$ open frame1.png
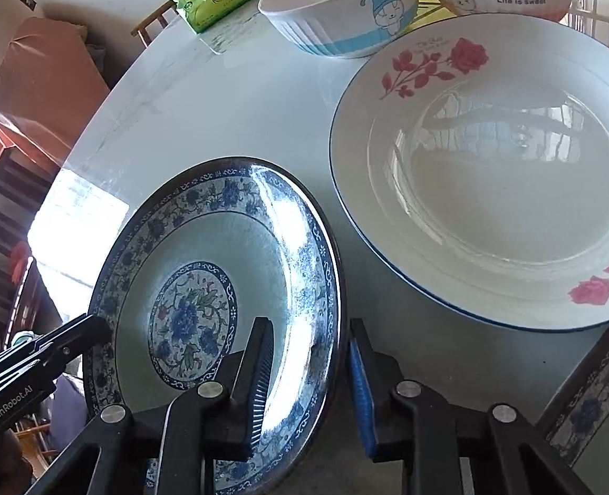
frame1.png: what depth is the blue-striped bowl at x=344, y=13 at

5.8 inches.

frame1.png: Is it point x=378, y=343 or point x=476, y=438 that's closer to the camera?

Point x=476, y=438.

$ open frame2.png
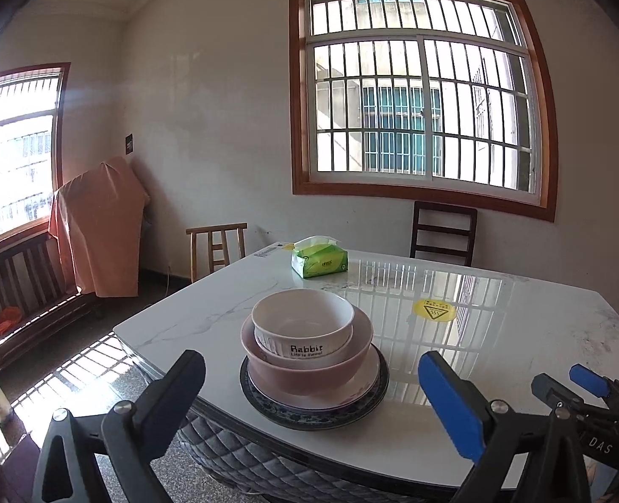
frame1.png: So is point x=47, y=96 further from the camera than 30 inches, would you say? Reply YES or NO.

YES.

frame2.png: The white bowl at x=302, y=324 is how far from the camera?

12.4 inches.

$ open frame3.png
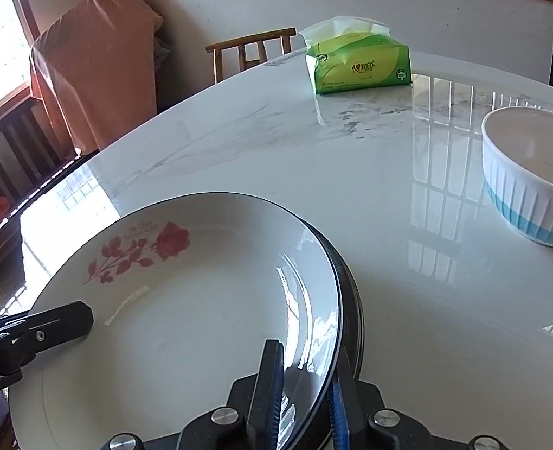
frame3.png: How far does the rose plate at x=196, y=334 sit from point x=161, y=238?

2.6 inches.

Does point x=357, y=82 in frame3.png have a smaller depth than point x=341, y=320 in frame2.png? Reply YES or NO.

NO.

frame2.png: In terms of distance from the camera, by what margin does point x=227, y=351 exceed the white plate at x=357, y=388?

5.1 inches.

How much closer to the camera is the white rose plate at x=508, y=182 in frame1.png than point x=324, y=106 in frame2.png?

53.6 inches.

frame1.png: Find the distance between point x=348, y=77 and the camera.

7.7 inches.

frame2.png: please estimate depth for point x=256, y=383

10.4 inches.

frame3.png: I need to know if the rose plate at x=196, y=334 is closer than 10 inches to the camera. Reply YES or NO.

YES.

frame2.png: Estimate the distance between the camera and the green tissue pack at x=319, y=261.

26.2 inches.

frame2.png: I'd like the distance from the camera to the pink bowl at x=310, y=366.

9.4 inches.

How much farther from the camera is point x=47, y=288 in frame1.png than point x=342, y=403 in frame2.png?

2.8 inches.

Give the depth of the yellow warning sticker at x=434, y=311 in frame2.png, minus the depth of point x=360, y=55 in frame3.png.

4.3 inches.

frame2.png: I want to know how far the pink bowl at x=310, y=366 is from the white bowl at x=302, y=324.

3.2 inches.

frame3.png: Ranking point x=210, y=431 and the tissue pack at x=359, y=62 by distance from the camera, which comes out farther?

The tissue pack at x=359, y=62.

